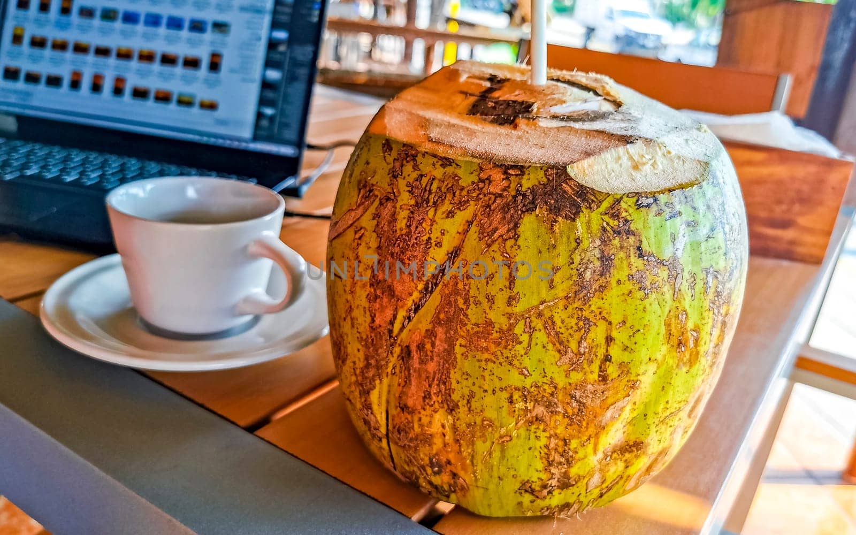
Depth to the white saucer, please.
43.8 cm
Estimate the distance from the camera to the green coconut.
31.7 cm
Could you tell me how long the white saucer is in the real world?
15.5 cm
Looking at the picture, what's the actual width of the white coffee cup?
8.7 cm
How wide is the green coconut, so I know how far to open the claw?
17.9 cm
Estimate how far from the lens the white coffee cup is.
42.2 cm
